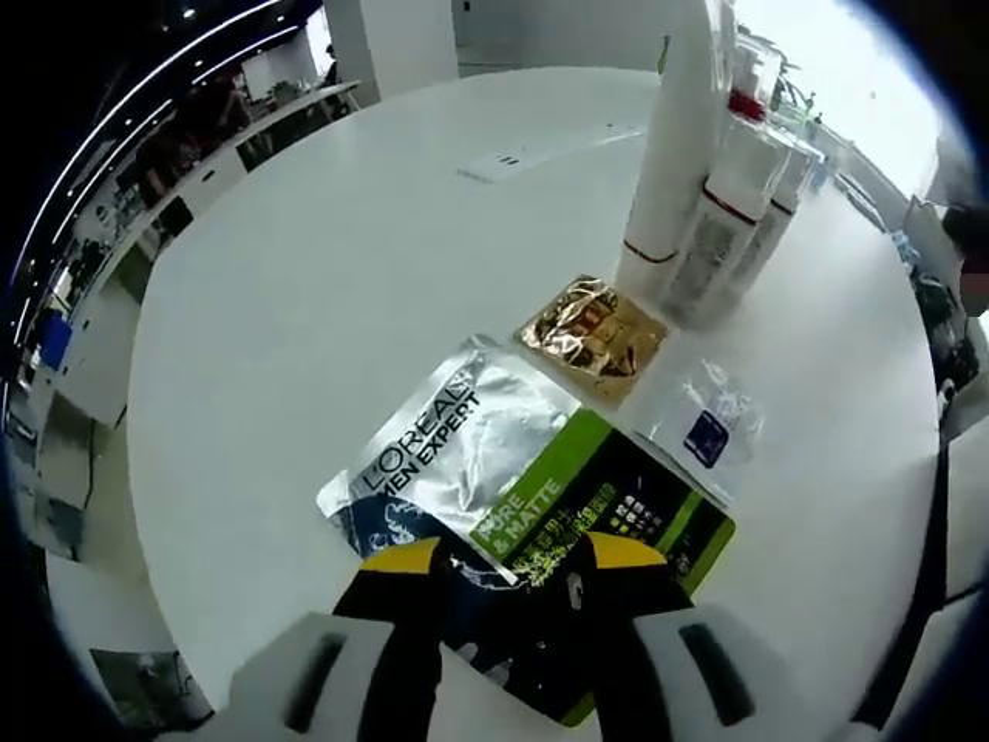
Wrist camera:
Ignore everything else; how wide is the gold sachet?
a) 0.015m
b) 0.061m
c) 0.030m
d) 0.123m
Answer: b) 0.061m
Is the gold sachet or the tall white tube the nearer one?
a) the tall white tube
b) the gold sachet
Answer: a) the tall white tube
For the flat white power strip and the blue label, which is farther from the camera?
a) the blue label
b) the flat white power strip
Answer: b) the flat white power strip
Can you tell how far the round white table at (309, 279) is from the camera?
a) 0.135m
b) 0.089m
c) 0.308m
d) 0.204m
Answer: d) 0.204m
